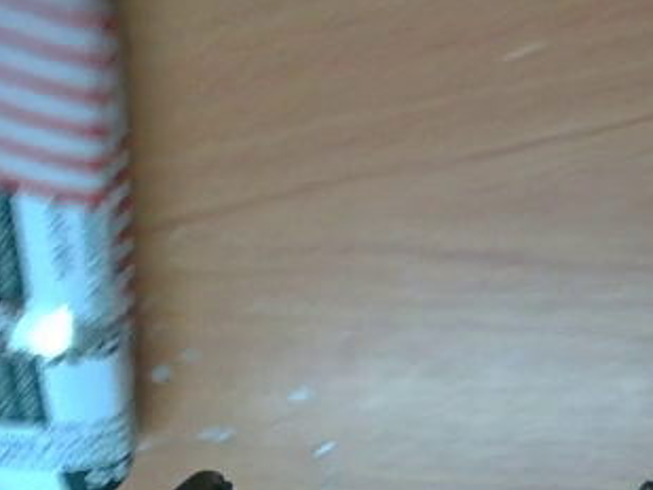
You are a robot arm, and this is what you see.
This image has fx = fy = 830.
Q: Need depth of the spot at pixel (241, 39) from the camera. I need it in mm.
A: 198 millimetres
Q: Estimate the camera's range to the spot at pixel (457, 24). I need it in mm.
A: 176 millimetres
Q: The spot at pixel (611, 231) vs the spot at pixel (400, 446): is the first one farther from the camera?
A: no
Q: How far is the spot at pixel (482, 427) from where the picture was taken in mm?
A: 215 millimetres
